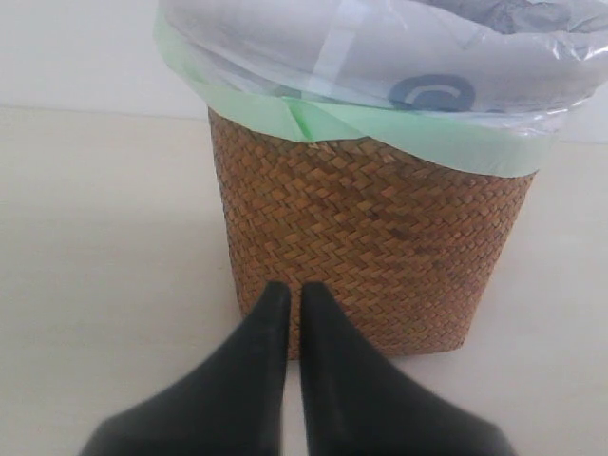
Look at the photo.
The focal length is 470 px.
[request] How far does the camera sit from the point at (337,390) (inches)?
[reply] Roughly 2.7 in from the viewpoint.
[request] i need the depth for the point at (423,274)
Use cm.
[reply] 20.8 cm, roughly.
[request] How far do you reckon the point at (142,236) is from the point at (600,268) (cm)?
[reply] I'd say 36.5 cm.
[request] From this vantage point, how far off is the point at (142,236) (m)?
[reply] It's roughly 0.365 m from the lens.
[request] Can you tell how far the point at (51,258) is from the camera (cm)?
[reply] The point at (51,258) sits about 33.3 cm away.
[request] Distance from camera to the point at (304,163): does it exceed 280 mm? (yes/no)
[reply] No
